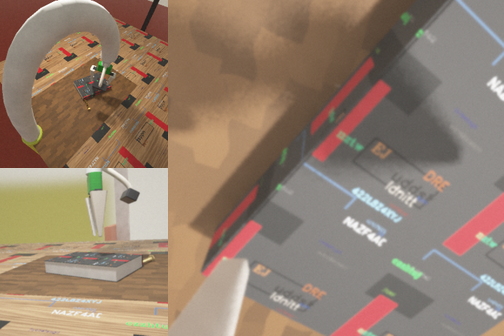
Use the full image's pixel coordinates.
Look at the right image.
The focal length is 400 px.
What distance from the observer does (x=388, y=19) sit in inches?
5.84

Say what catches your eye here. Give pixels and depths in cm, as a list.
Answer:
- book [485, 139]: 14.4 cm

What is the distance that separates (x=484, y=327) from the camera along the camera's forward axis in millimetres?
201

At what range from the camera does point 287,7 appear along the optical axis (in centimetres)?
14.5

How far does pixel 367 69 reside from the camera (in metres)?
0.14
